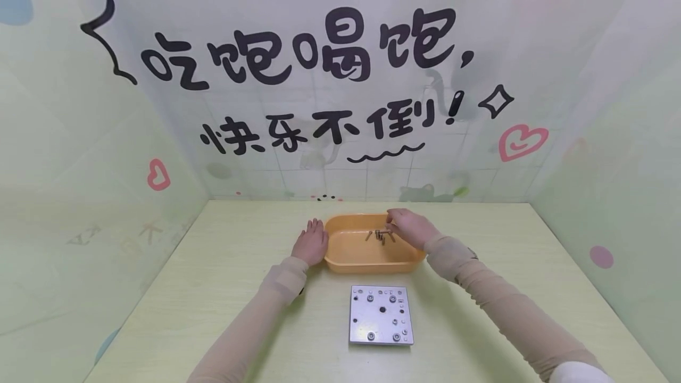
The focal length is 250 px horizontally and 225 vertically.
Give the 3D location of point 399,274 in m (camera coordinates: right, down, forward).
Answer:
(0.115, 0.218, 0.592)

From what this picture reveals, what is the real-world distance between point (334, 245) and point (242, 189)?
0.352 metres

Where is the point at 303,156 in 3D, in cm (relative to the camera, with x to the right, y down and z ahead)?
(-12.3, -9.8, 67.6)

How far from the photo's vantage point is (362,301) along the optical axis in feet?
1.676

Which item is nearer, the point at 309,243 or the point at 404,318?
the point at 404,318

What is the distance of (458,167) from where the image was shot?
0.693 meters

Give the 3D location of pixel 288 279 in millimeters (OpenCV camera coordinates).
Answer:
(-111, 180, 461)

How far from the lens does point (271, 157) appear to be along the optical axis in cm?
67.7

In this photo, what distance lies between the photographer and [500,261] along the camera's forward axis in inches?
23.96

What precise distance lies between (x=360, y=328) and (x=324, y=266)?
0.617 ft

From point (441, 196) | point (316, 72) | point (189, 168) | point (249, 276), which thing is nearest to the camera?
point (316, 72)

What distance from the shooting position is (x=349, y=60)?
19.58 inches

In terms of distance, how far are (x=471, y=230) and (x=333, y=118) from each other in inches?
19.23

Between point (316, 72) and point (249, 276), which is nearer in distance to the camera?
point (316, 72)

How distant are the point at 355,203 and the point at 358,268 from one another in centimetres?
25.6

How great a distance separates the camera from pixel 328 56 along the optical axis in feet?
1.635

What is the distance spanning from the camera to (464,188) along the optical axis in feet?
2.461

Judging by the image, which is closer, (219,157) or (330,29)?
(330,29)

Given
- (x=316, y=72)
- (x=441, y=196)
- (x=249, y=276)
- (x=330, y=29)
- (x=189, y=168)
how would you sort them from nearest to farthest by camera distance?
(x=330, y=29)
(x=316, y=72)
(x=249, y=276)
(x=189, y=168)
(x=441, y=196)

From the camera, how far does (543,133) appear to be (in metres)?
0.630

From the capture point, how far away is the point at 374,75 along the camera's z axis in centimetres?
51.4

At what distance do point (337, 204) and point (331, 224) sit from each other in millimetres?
114

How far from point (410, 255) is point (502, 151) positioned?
0.382 metres
